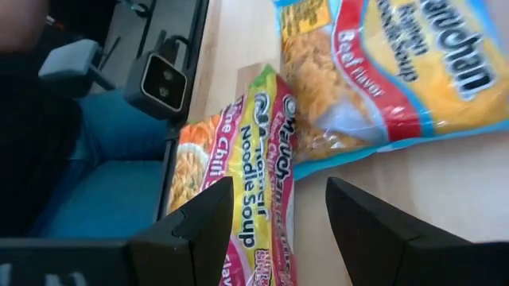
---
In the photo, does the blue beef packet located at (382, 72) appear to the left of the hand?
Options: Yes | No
No
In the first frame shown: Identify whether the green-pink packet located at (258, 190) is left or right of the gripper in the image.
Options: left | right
left
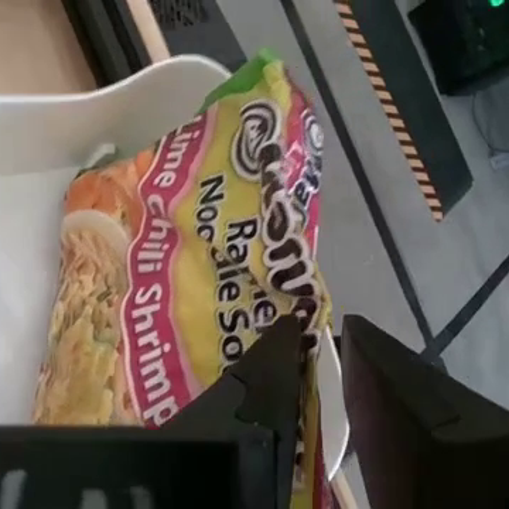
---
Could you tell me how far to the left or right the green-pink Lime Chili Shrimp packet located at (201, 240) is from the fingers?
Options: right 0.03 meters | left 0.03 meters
left 0.03 meters
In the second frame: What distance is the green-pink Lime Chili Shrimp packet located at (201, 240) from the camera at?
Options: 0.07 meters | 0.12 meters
0.12 meters
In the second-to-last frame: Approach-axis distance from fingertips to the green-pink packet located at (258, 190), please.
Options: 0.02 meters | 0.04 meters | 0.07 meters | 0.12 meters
0.02 meters
